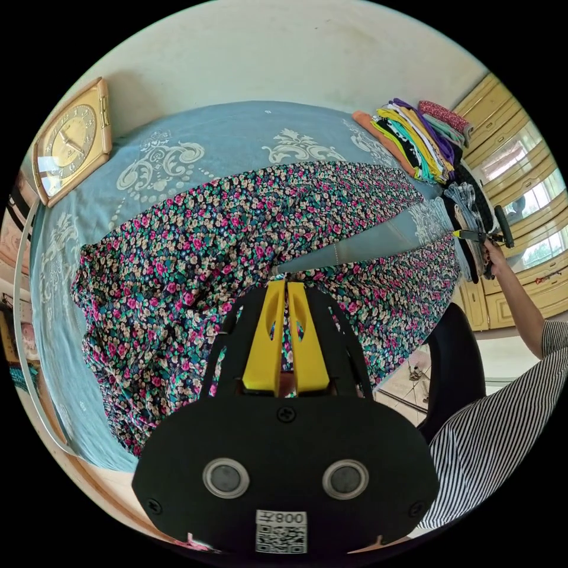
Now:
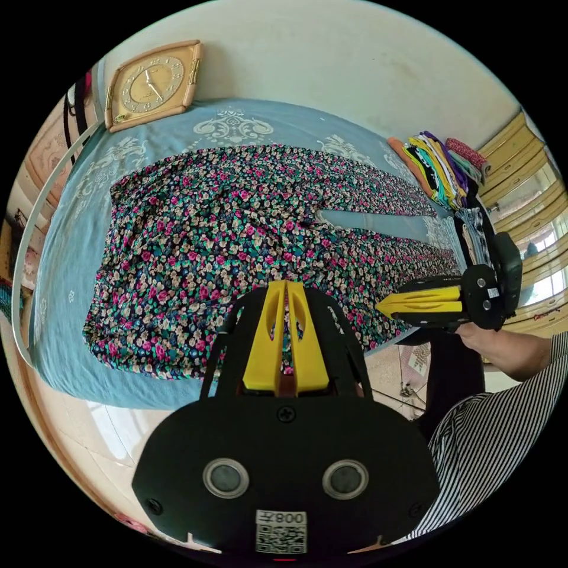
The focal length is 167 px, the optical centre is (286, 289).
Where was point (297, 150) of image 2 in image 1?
[238, 179]
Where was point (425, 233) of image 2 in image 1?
[414, 232]
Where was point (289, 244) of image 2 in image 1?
hidden
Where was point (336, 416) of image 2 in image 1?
on the gripper
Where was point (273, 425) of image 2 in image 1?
on the gripper
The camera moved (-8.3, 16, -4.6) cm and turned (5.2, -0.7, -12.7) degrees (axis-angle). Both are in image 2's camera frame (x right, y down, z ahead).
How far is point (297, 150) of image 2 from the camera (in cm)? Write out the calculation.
In image 1: (238, 179)
Lens distortion: too large to triangulate
Depth ≈ 37.4 cm
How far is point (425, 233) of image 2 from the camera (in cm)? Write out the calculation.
In image 1: (414, 232)
Lens distortion: too large to triangulate
Depth ≈ 47.5 cm
